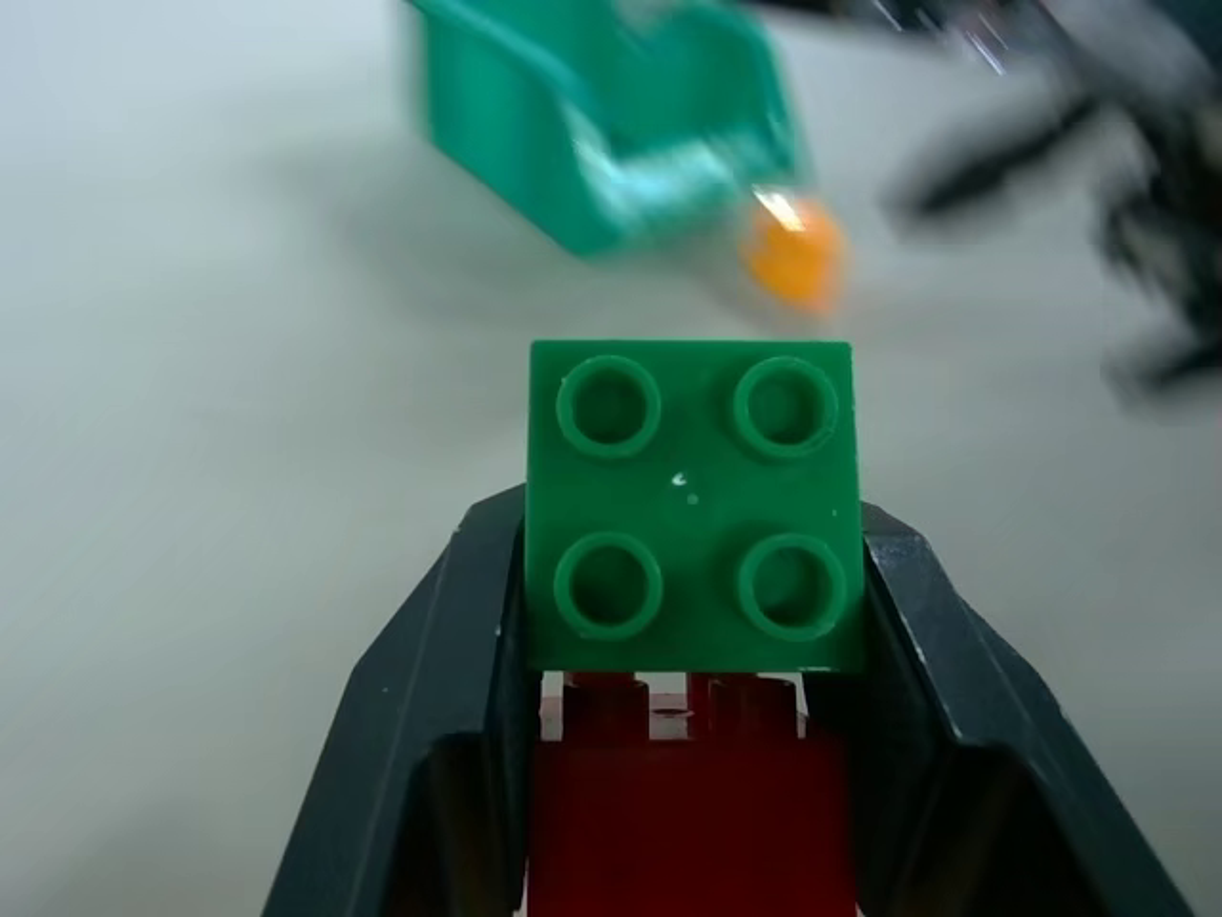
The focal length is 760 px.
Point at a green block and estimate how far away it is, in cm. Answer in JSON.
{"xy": [694, 505], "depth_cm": 7.3}
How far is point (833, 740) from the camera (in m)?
0.07
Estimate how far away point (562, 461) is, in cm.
7.4
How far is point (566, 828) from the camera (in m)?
0.07
